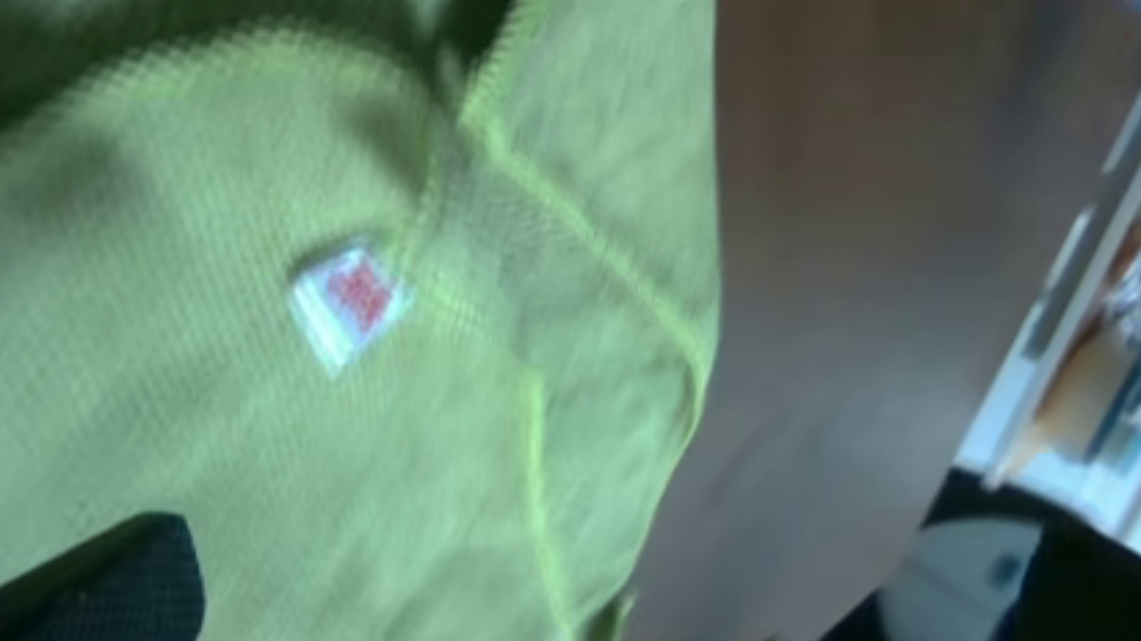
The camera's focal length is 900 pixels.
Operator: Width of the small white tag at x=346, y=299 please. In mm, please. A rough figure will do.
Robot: 18mm
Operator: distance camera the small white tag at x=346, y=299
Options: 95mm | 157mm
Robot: 157mm
